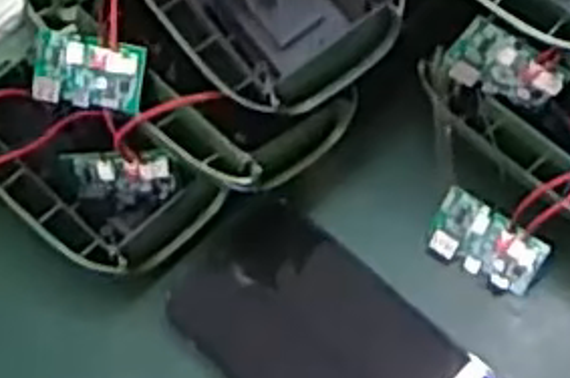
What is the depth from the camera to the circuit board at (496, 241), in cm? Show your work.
Opposite edges: (435, 214), (537, 276)
Actual size parallel to the image plane ~ 5.7 cm
Size in pixels = sqrt((537 - 435)**2 + (276 - 214)**2) = 119 px
Focal length ~ 1130 px
Distance from the camera = focal length * actual size / size in pixels = 1130 * 5.7 / 119 = 54.1 cm
